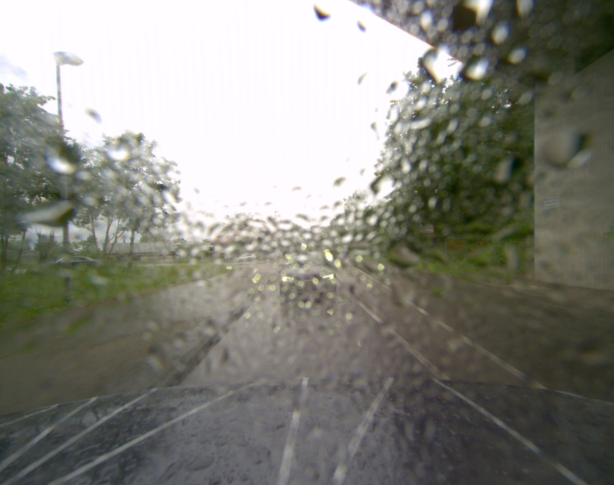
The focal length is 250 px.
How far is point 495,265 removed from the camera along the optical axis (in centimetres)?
1233

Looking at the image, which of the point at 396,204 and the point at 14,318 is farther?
the point at 396,204

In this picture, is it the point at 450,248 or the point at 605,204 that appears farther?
the point at 450,248

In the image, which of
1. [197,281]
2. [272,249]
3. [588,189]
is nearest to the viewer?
[588,189]

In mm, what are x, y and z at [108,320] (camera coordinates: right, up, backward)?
(-4570, -1804, -5751)

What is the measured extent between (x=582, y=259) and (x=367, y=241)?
97.4 feet

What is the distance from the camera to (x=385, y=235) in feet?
94.3

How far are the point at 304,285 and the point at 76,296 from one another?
6.86 meters

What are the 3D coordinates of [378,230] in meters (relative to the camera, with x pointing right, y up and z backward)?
(9.21, 1.48, -32.77)

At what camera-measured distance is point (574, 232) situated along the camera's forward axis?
25.9 ft

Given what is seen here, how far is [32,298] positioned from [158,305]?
2.68 meters

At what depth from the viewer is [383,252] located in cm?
2916

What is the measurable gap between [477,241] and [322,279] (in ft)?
51.7

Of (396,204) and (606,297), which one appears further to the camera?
(396,204)

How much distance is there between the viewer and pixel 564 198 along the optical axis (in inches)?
323

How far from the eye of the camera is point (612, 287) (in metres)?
6.84

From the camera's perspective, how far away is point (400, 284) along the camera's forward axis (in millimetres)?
10855

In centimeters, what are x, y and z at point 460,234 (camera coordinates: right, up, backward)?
(1297, 64, -2140)

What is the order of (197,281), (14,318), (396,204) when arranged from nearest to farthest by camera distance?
1. (14,318)
2. (197,281)
3. (396,204)

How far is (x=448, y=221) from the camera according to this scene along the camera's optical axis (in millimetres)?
20435

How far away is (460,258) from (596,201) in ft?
33.6

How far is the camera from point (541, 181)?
9.07 m

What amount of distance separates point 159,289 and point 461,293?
35.8ft
